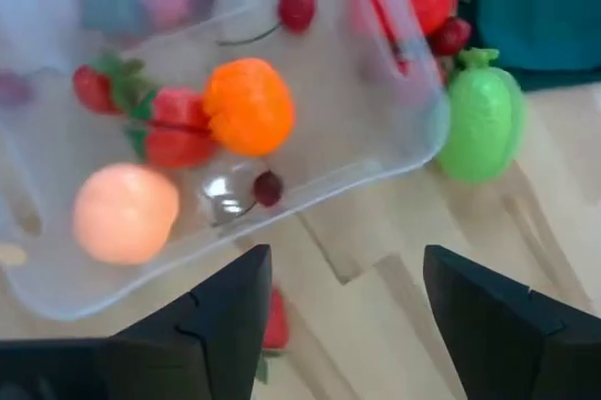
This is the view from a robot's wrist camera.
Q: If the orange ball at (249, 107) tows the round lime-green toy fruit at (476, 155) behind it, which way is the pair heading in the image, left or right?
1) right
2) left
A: 2
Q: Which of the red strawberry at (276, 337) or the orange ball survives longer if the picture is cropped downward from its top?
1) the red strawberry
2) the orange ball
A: 1
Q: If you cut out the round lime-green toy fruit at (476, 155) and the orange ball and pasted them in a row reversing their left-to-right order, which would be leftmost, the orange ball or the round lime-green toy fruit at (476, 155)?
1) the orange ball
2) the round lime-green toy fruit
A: 2
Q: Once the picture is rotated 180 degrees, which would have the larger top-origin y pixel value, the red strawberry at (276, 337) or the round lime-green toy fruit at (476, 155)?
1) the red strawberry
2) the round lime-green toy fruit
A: 2
